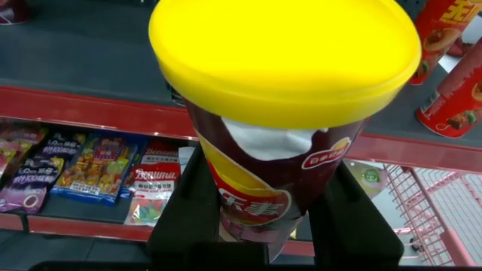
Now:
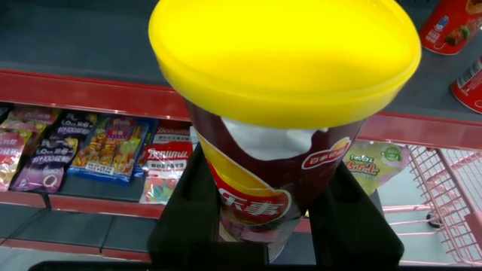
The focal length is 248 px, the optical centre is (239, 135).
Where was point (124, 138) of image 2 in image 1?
[112, 158]
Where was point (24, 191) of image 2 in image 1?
[1, 212]
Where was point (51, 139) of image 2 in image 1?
[36, 159]
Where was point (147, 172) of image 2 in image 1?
[133, 192]
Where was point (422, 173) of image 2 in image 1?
[400, 194]
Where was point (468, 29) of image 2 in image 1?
[427, 64]
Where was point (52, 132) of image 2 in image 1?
[37, 152]
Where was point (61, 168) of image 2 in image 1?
[44, 189]
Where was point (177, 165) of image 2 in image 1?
[164, 185]
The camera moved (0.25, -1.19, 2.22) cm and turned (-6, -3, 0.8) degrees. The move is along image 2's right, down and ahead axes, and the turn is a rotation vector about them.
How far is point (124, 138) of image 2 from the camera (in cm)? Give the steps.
Match in image 1: (112, 158)
Lens distortion: small
Corrected for the turn = (112, 158) rotated by (6, 3, -0.8) degrees = (129, 133)
Shift in x = 129 - 124 = 5 px, too small to triangulate
Estimated depth ~ 70.3 cm
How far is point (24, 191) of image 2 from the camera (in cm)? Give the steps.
Match in image 1: (1, 212)
Lens distortion: small
Corrected for the turn = (1, 212) rotated by (6, 3, -0.8) degrees = (31, 184)
Shift in x = 31 - 24 = 7 px, too small to triangulate
Estimated depth ~ 62.9 cm
